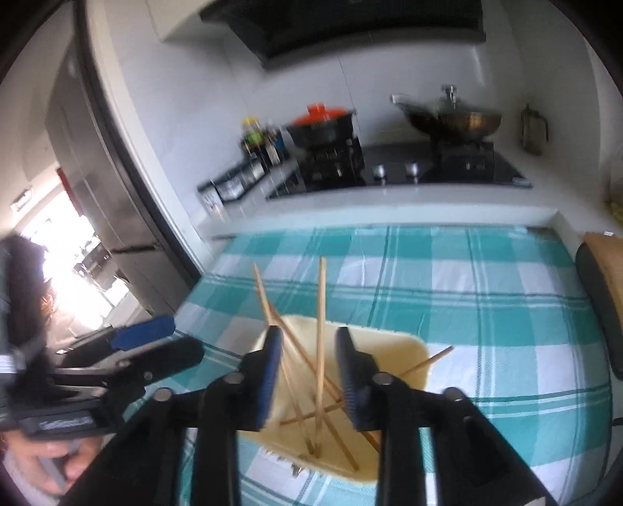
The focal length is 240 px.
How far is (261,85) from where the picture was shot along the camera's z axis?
837 millimetres

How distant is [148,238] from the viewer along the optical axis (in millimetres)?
794

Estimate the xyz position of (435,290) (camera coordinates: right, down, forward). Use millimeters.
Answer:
(208, 36, 350)

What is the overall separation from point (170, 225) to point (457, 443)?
2.662 ft

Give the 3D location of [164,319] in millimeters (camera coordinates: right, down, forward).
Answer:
(-120, 43, 172)

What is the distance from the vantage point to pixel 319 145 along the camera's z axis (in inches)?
26.58

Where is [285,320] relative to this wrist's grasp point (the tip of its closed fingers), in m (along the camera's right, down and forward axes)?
(-0.023, 0.016, 0.110)

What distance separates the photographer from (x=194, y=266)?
2.559ft

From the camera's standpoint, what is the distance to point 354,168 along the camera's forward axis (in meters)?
0.687

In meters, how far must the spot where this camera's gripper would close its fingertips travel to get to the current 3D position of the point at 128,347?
0.146

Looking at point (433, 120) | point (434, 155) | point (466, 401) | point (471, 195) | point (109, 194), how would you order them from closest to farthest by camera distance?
1. point (466, 401)
2. point (471, 195)
3. point (433, 120)
4. point (434, 155)
5. point (109, 194)

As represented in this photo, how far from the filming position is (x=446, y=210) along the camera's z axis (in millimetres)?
429

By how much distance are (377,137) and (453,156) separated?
1.425 feet

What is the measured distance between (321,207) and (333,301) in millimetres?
250

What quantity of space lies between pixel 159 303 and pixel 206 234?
90.4cm

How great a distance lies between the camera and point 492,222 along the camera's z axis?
395 millimetres

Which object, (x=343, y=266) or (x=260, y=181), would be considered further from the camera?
(x=260, y=181)

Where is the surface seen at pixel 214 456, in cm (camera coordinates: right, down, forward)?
(-2.4, 4.8, 4.4)

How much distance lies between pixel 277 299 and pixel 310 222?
223 millimetres

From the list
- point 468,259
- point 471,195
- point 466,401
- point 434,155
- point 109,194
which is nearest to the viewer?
point 466,401

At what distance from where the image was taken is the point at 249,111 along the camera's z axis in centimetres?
94.4

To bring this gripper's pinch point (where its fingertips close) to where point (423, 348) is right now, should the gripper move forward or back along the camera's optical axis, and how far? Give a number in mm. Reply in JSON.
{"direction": "forward", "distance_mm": 43}

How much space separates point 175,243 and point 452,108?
0.938 metres

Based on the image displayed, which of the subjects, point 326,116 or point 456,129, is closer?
point 456,129

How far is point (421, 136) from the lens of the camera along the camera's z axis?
0.794 metres

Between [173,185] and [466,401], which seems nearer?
[466,401]

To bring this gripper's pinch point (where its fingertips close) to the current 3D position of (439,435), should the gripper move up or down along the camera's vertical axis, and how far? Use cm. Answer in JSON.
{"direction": "down", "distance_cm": 2.0}
